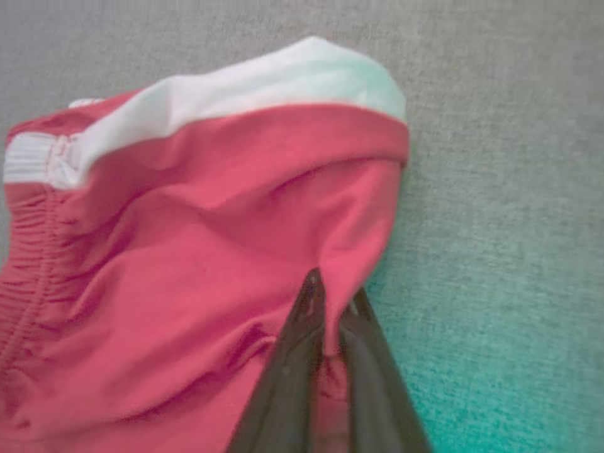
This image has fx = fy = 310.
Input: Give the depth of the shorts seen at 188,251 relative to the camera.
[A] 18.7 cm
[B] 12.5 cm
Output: [B] 12.5 cm
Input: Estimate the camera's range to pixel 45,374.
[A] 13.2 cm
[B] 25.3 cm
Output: [A] 13.2 cm
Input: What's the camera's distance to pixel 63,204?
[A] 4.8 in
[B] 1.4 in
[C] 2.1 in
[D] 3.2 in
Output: [A] 4.8 in
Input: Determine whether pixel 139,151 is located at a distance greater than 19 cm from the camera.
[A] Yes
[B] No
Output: [B] No
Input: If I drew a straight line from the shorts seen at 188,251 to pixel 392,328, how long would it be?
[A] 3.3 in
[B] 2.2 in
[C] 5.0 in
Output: [A] 3.3 in
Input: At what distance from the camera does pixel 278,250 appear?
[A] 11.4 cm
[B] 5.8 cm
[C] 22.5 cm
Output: [A] 11.4 cm
